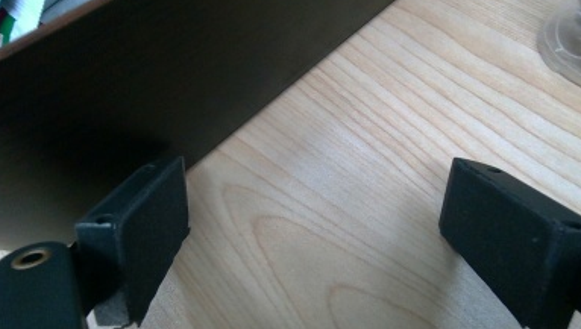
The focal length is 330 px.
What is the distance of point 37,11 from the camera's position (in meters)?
0.072

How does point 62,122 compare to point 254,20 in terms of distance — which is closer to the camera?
point 62,122

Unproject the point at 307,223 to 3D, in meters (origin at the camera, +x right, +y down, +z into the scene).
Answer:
(0.005, 0.018, 0.102)

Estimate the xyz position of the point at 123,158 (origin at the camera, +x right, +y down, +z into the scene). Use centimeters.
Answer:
(-4.2, -0.2, 8.1)

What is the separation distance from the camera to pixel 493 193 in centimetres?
7.1

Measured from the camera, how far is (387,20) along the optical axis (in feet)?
0.477

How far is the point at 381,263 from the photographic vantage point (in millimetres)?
97

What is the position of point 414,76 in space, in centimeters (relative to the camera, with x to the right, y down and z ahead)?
(4.9, -3.5, 13.1)

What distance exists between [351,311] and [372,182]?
4.0 cm

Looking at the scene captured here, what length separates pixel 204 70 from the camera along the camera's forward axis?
3.23 inches

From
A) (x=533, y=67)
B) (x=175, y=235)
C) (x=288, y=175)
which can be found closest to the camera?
(x=175, y=235)

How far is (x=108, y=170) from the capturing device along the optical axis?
80 millimetres

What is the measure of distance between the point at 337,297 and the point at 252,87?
6.8cm

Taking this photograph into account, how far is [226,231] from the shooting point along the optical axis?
0.101 metres

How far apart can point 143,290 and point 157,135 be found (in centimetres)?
3.8

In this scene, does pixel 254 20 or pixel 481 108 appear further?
pixel 481 108

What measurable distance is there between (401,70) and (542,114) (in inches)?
2.09

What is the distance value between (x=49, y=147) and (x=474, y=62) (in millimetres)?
146

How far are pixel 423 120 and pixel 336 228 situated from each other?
5.3cm

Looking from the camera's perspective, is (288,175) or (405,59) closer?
(288,175)

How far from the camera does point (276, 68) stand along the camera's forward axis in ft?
0.357

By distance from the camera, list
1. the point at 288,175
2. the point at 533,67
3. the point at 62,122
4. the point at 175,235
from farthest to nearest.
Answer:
the point at 533,67 → the point at 288,175 → the point at 175,235 → the point at 62,122

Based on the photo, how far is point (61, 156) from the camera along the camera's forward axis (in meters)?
0.066
